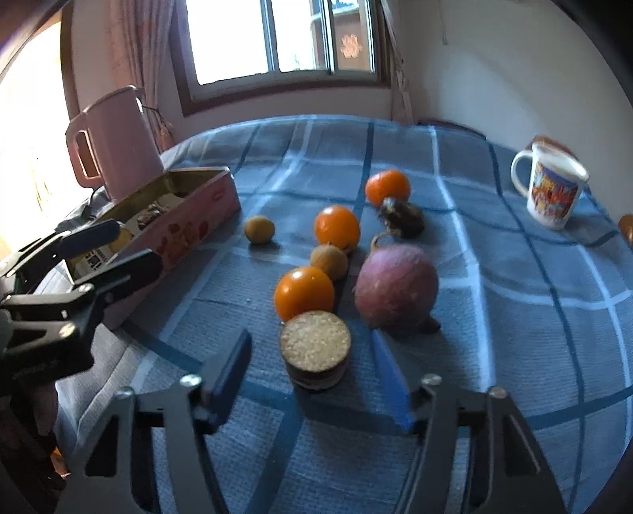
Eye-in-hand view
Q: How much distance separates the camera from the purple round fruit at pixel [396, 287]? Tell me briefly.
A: Roughly 10.9 cm.
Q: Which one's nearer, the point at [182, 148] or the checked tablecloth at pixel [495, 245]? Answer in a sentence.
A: The checked tablecloth at pixel [495, 245] is closer to the camera.
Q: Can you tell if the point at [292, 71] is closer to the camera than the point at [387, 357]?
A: nope
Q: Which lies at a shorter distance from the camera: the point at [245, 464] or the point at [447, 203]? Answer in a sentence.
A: The nearer one is the point at [245, 464].
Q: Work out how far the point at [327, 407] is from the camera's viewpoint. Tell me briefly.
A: Estimated at 11.0 cm.
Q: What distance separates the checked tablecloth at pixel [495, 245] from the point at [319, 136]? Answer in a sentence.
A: They're about 30.4 cm apart.
